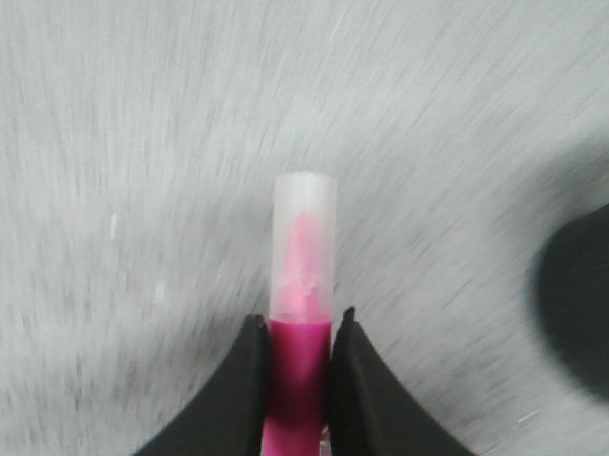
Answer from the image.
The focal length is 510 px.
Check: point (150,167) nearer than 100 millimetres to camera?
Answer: no
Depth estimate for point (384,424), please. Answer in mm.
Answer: 76 millimetres
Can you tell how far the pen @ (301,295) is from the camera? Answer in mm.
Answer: 107 millimetres
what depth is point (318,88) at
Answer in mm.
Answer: 258 millimetres
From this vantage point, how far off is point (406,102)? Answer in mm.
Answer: 256 millimetres
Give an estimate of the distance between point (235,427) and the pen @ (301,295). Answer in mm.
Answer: 38 millimetres
